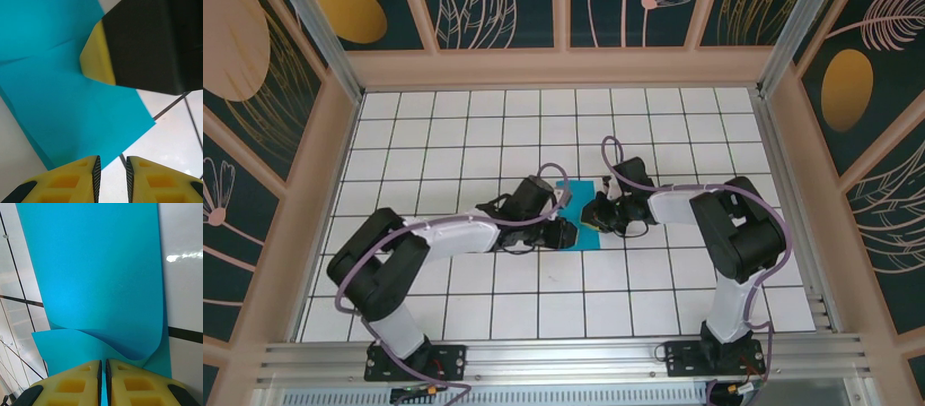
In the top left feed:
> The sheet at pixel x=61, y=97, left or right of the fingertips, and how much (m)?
Just about 0.036 m to the left.
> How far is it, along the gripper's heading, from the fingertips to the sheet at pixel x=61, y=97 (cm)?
Estimated 3.8 cm.
